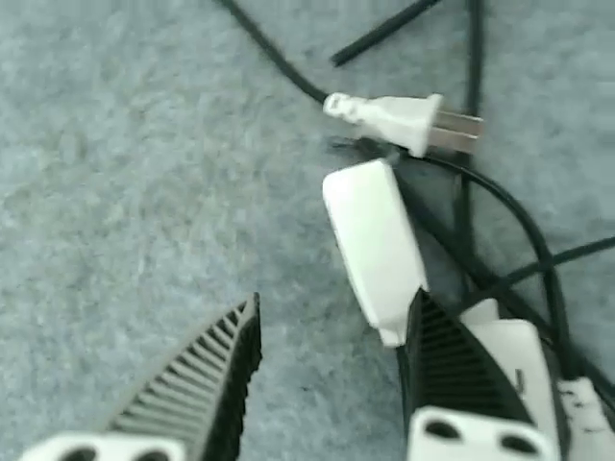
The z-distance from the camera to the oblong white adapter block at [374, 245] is 12.5 centimeters.
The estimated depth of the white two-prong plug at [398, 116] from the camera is 14.2 centimeters.
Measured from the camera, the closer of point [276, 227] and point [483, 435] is point [483, 435].
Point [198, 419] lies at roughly 8.0 centimeters from the camera.
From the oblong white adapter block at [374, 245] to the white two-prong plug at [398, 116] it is 4.6 centimeters.
